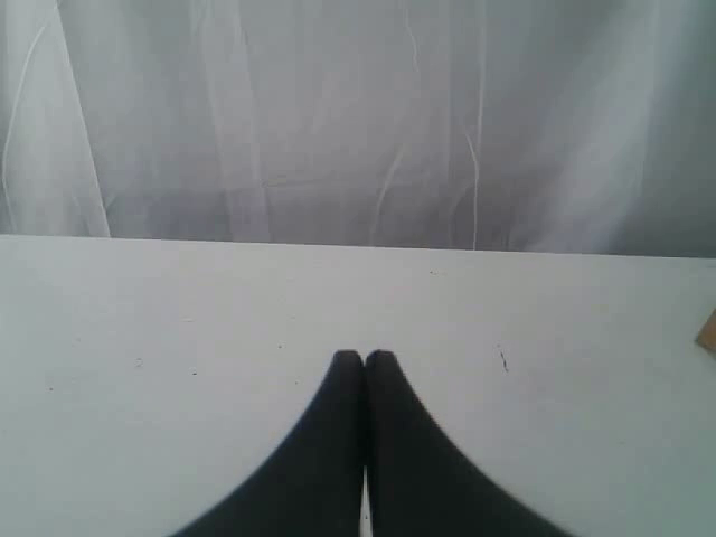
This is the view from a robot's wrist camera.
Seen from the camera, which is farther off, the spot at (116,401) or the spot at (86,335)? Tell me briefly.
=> The more distant is the spot at (86,335).
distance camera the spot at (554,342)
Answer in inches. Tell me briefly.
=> 20.7in from the camera.
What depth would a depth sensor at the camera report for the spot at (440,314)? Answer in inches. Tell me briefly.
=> 22.6in.
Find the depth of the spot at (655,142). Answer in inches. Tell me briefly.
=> It's 29.0in away.
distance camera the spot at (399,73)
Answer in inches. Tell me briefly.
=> Roughly 29.0in from the viewpoint.
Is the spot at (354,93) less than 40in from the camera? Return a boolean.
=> True
